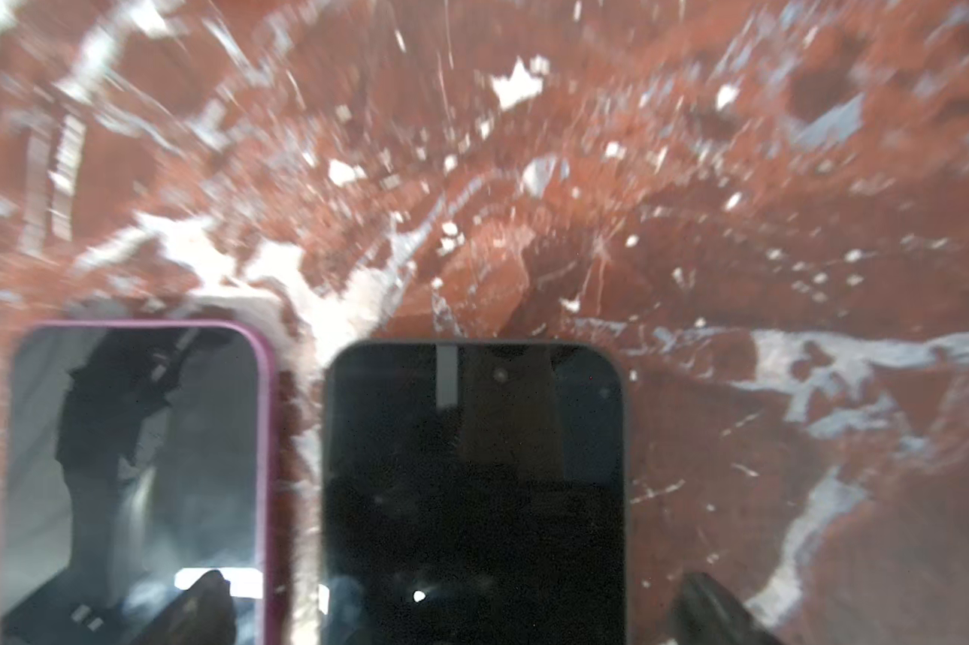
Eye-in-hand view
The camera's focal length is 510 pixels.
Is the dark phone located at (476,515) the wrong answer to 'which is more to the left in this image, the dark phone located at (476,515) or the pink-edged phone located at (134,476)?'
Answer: yes
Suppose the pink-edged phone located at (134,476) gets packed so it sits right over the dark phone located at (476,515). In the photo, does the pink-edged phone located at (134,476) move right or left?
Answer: right
